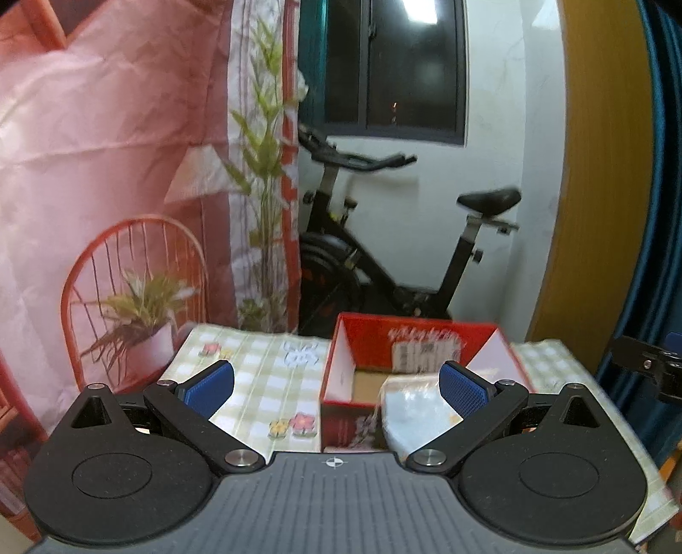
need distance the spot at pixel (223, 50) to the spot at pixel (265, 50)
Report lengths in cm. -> 20.7 centimetres
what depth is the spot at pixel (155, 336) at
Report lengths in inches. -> 24.2 inches
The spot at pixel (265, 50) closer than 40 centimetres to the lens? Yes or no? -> no
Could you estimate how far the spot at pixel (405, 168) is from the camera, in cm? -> 135.0 centimetres
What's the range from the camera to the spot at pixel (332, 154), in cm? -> 100.7 centimetres
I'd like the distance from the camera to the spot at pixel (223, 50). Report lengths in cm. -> 59.1 centimetres
